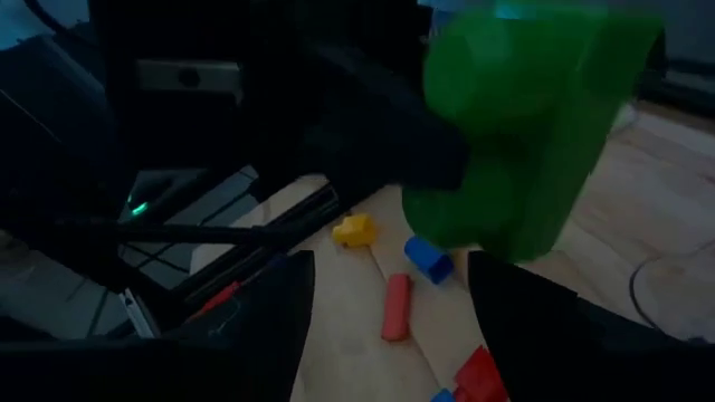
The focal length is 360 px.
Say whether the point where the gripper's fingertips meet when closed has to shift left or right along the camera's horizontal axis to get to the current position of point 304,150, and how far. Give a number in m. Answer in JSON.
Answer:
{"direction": "left", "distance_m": 0.026}

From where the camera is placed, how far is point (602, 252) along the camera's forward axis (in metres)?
0.337

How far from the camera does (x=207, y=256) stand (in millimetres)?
652

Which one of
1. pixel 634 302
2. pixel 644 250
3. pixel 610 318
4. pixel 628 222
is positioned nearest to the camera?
pixel 610 318

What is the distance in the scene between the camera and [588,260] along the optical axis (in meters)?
0.339

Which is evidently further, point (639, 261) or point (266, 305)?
point (639, 261)

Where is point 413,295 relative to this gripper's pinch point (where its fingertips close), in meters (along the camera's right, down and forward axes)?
(0.050, 0.086, 0.299)

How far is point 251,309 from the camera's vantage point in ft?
0.222

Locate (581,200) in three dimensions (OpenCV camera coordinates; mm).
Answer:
(236, -2, 384)

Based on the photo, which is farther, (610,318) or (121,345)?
(610,318)

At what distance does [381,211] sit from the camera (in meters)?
0.528

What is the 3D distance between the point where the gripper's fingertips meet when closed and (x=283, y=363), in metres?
0.045

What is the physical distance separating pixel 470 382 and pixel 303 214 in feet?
1.236

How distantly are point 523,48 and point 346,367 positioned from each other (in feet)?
1.258

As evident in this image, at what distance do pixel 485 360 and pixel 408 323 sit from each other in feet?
0.336

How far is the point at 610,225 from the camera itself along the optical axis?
13.83 inches

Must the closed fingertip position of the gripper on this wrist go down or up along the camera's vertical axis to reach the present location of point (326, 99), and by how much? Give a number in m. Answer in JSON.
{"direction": "up", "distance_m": 0.043}

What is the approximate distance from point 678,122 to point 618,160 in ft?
0.245

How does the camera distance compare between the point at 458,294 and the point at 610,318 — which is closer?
the point at 610,318

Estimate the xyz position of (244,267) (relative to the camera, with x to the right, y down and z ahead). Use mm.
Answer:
(-185, 103, 576)

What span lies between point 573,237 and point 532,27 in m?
0.354

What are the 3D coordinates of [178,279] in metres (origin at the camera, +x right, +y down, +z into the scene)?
(-0.323, 0.137, 0.639)

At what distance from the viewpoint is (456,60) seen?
0.070 m

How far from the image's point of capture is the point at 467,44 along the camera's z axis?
0.224ft

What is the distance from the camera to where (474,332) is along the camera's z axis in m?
0.347

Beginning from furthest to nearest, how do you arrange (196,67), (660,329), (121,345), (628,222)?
1. (628,222)
2. (660,329)
3. (196,67)
4. (121,345)
